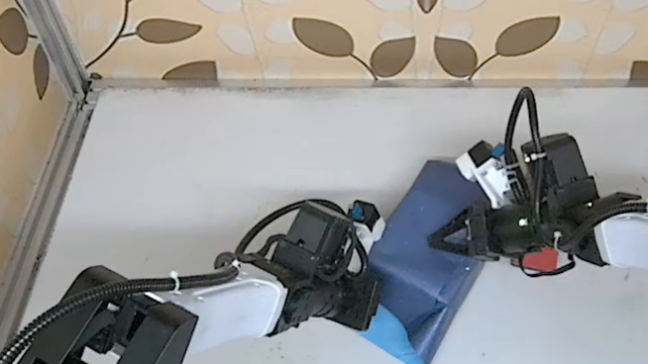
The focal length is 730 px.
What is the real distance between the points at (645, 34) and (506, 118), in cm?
43.3
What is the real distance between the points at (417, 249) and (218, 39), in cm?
50.7
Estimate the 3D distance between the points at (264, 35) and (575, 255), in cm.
65.4
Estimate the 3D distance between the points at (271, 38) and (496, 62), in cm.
37.7
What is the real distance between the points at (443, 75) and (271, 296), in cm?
67.6
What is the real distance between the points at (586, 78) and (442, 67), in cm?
25.0
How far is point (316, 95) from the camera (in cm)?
121.2
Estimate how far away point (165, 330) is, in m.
0.494
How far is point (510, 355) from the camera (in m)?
0.917
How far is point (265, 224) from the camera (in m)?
0.889
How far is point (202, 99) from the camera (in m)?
1.222
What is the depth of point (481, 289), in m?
0.984
